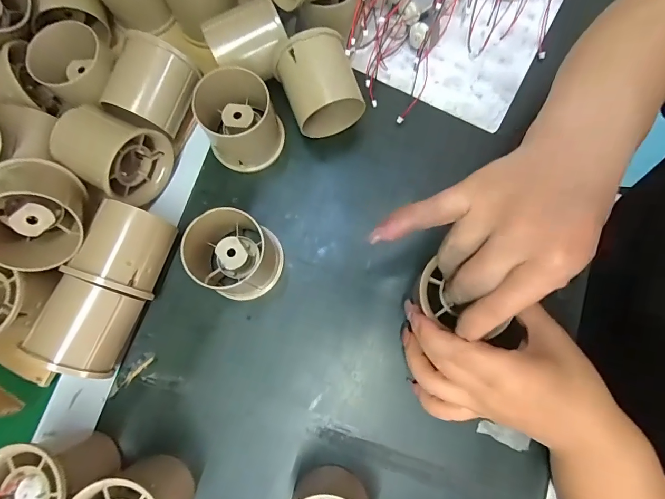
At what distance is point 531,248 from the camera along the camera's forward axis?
0.159 metres

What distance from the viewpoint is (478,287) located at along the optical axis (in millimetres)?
177

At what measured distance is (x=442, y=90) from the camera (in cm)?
30.0

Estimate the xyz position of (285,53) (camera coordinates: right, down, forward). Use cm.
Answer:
(-3.1, -13.2, 25.6)

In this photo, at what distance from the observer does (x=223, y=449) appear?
25.9 centimetres

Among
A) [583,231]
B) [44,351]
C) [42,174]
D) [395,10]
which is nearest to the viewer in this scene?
[583,231]

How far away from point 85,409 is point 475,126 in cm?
35.1

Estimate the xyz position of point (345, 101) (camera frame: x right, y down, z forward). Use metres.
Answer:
(0.009, -0.100, 0.256)

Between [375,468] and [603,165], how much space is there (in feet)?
0.731

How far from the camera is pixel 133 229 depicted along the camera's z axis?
24.3cm

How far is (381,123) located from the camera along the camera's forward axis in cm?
30.2

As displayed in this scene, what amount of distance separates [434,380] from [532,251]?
101mm

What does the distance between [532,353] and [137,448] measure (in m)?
0.258

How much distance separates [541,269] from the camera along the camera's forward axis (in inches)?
6.26

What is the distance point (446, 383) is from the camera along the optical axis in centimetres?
21.7

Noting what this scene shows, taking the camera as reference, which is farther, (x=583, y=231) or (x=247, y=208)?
(x=247, y=208)

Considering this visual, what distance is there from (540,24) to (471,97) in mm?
84

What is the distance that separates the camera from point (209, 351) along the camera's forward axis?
27.0 cm

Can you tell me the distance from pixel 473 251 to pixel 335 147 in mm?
163

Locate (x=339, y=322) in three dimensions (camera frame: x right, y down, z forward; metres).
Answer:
(0.006, 0.052, 0.272)

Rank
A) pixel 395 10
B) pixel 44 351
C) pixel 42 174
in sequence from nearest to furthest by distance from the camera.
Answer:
pixel 44 351 < pixel 42 174 < pixel 395 10

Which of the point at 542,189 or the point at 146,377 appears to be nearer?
the point at 542,189

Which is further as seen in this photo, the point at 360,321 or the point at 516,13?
the point at 516,13
